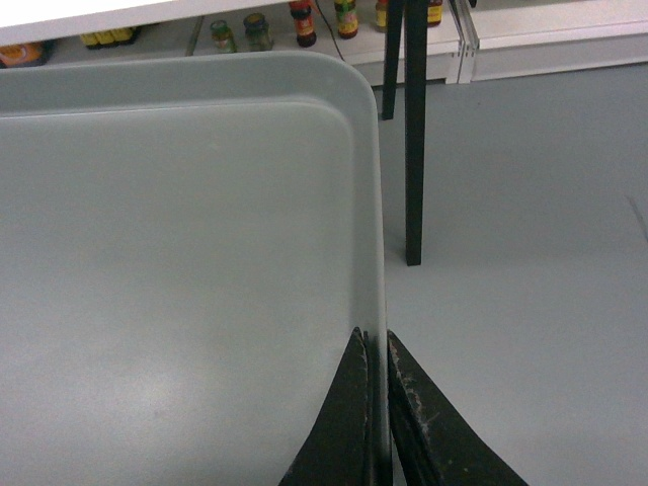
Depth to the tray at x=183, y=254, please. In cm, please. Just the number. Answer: 12.4
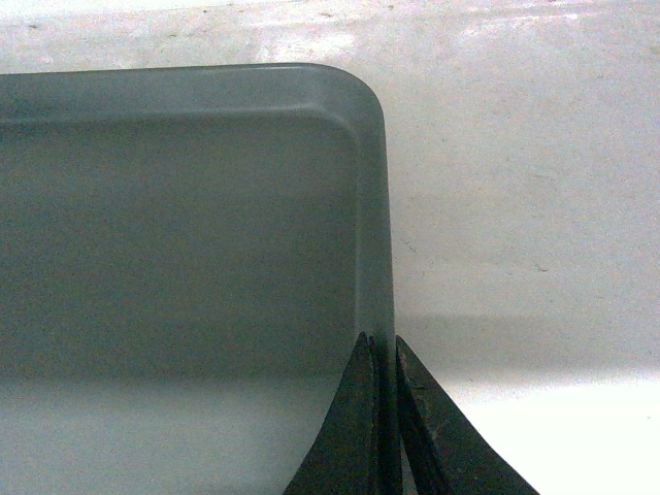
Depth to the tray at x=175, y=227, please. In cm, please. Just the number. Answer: 13.5
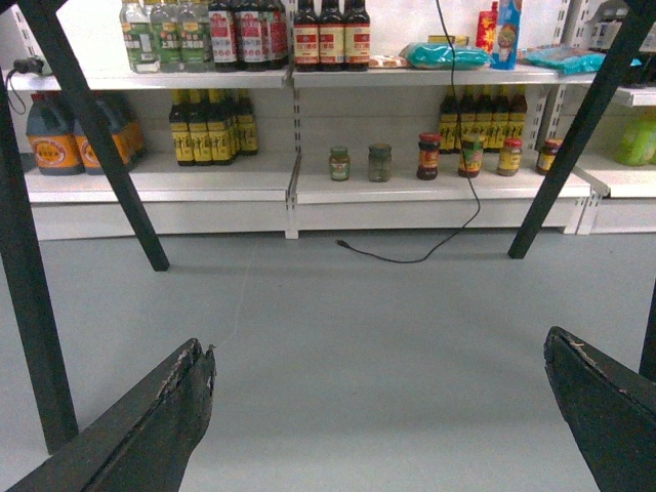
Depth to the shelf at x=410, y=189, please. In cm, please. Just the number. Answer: 124.8
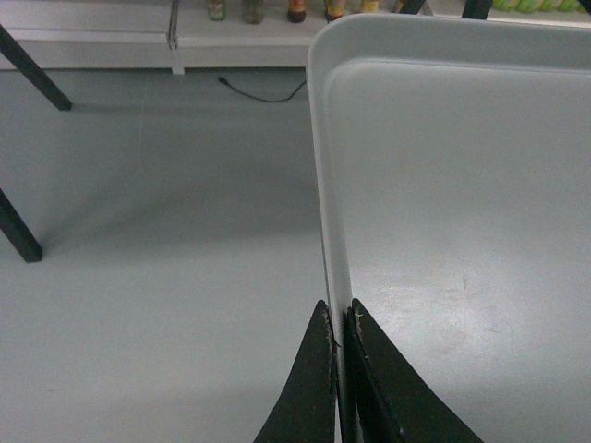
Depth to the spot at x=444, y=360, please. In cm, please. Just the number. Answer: 10.4
